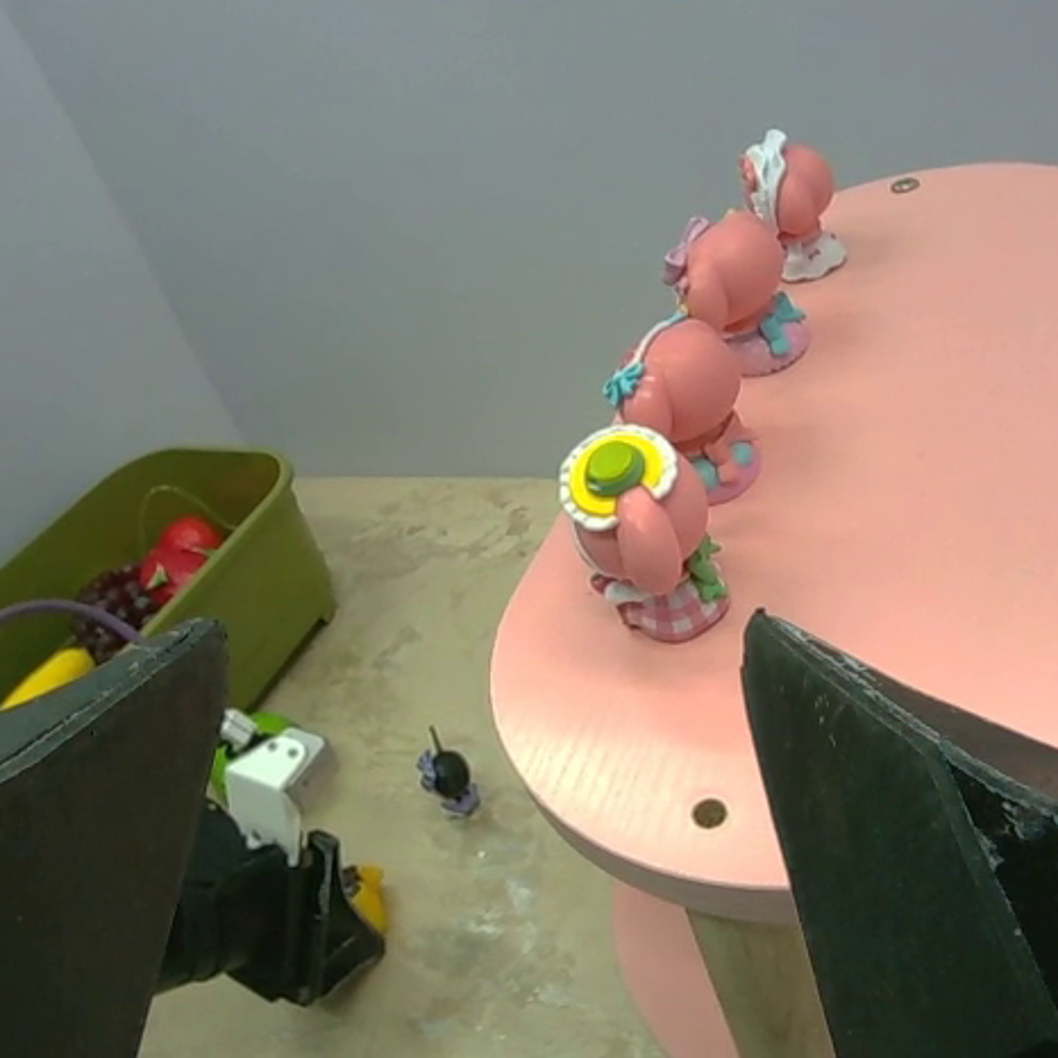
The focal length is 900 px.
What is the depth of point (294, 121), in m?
0.835
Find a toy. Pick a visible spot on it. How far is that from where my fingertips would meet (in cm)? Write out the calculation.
Where the fingertips would meet: pixel (479, 634), depth ≈ 14.9 cm
Toy: pixel (634, 500), depth ≈ 22.9 cm
Ahead = object depth − fingertip depth = 22.9 − 14.9 = 8.0 cm
Right of the fingertips ≈ 3.9 cm
Down from the fingertips ≈ -2.5 cm
Total distance = √(ahead² + right² + down²) = √(8.0² + 3.9² + (-2.5)²) = 9.2 cm
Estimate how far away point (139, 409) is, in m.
1.052
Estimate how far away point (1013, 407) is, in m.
0.281
